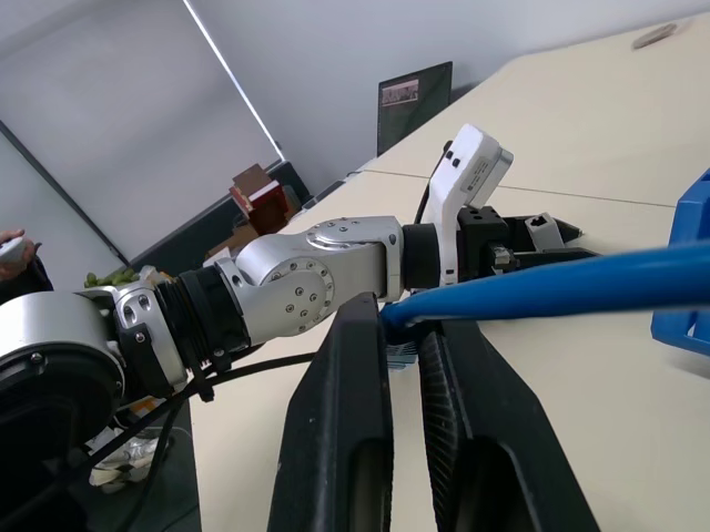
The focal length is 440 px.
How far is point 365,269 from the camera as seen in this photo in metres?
0.281

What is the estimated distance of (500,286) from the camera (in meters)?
0.059

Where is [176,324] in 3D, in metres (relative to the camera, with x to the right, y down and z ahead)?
(-0.097, 0.032, 0.245)

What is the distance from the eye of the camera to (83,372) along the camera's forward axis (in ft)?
0.672

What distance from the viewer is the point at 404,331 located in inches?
3.18

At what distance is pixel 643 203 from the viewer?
36.3cm

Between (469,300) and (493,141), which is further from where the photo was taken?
(493,141)

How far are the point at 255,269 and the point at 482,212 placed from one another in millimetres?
146

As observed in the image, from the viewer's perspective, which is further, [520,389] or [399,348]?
[399,348]

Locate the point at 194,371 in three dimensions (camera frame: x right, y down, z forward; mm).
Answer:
(-91, 61, 255)

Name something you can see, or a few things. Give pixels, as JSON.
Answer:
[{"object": "blue cable", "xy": [577, 284]}]

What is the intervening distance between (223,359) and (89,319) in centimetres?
7.4

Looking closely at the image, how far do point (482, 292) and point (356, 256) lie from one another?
216mm

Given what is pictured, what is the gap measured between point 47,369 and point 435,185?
23.1 centimetres

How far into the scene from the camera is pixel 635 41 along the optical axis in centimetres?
63.2

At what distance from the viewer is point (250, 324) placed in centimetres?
25.6

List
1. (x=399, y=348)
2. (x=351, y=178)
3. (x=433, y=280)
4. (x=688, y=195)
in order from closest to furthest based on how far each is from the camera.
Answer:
(x=399, y=348) → (x=688, y=195) → (x=433, y=280) → (x=351, y=178)

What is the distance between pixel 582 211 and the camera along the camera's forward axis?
0.392m
